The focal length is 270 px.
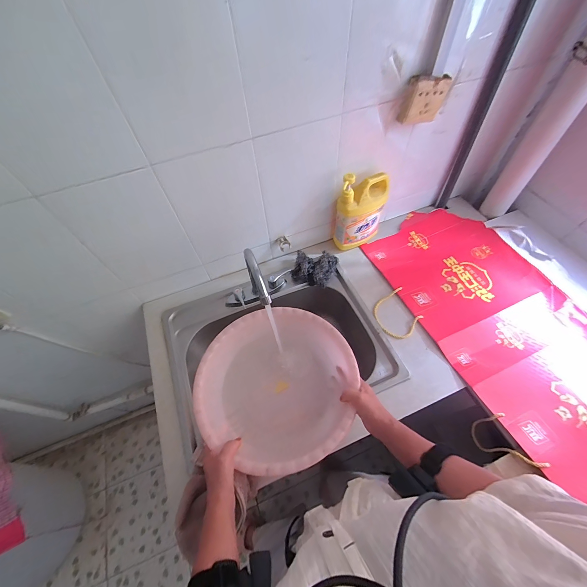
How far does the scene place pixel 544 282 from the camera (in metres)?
0.767

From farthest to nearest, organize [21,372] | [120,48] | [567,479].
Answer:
[21,372] → [567,479] → [120,48]

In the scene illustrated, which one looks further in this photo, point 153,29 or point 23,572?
point 23,572

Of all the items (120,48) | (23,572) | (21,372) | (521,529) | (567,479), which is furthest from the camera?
(23,572)

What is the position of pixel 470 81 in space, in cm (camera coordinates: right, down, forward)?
(42.3, -50.5, 65.1)

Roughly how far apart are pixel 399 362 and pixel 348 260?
342 mm

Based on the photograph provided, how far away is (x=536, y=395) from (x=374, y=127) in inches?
28.58

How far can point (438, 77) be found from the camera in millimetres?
573

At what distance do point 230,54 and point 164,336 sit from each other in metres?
0.622

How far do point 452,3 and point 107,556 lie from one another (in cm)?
193.4

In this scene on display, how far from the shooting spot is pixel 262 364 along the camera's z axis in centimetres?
64.4

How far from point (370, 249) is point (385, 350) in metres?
0.343

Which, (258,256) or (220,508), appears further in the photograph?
(258,256)

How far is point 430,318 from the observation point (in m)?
0.731

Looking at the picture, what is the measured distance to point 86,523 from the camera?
1.118 metres

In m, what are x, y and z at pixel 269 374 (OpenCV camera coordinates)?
(-0.057, 0.190, 0.642)

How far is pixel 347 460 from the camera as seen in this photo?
127.3cm

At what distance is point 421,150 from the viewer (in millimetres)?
794

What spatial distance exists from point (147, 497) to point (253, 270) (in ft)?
4.108

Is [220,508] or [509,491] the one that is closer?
[509,491]

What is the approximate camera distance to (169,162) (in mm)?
526

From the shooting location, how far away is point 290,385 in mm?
633

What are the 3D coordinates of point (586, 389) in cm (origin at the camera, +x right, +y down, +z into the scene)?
(66.6, 21.8, 62.1)
